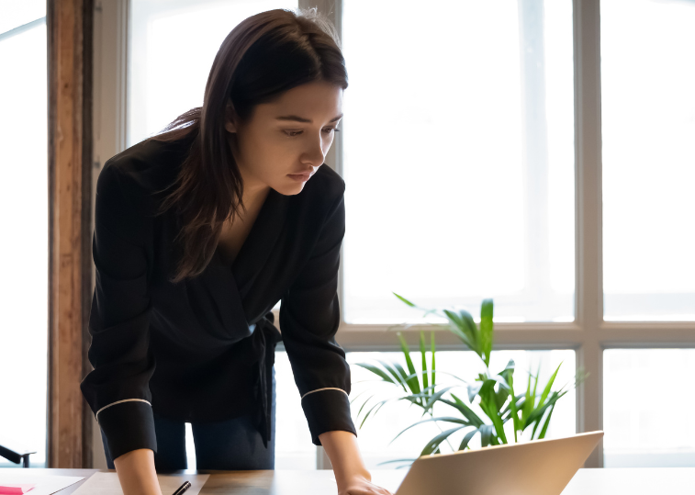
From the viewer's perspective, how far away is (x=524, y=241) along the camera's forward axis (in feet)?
9.55

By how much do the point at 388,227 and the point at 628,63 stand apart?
3.95 ft

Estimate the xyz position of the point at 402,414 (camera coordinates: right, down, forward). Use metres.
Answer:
(0.23, 0.71, 2.85)

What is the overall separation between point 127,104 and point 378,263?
1.22 metres

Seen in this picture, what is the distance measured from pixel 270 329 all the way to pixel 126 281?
1.65 feet

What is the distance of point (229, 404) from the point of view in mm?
1464

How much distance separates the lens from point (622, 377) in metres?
2.92

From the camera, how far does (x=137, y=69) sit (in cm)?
278

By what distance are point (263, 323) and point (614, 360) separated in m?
1.92

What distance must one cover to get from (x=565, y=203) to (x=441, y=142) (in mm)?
574

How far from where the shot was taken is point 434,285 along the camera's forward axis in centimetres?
288

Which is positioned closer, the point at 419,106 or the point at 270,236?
the point at 270,236

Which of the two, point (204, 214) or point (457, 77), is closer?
point (204, 214)

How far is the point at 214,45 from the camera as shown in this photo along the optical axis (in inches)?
111

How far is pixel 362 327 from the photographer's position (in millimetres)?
2767

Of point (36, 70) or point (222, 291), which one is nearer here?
point (222, 291)

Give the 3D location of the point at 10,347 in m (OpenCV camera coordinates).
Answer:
(-1.44, 0.43, 2.78)

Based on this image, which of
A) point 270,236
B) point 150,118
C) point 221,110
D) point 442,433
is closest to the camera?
point 221,110

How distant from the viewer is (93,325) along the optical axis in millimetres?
1158

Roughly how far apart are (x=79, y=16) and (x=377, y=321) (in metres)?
1.73

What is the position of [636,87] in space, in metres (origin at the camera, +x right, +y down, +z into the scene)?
(1.20, -0.66, 2.96)

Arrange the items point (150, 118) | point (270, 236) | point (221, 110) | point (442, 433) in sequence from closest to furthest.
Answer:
point (221, 110) < point (270, 236) < point (442, 433) < point (150, 118)

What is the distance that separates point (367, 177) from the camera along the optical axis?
287cm
